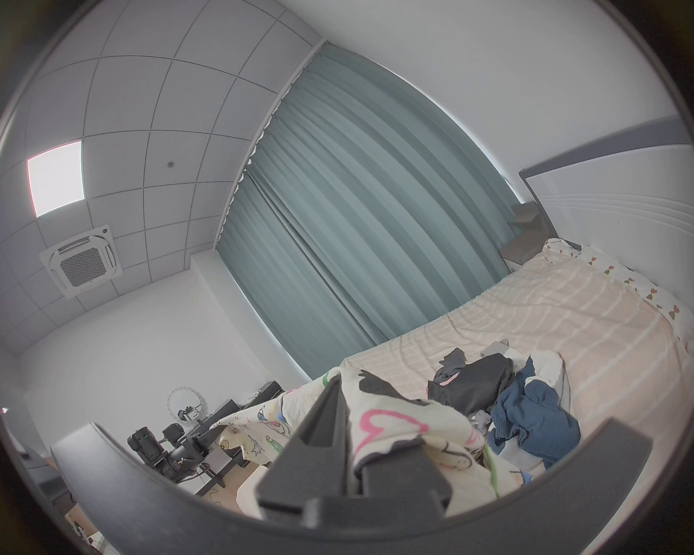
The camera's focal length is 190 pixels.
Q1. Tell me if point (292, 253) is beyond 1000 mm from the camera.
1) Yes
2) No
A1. 1)

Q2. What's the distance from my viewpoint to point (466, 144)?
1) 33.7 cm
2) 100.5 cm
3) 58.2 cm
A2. 2)

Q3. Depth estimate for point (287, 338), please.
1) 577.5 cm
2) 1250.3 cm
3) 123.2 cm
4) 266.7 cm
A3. 4)

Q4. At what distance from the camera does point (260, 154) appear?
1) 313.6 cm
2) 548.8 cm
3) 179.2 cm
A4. 3)

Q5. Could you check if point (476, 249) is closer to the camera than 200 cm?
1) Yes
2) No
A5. 1)

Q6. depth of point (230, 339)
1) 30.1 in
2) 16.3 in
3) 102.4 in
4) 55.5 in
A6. 3)

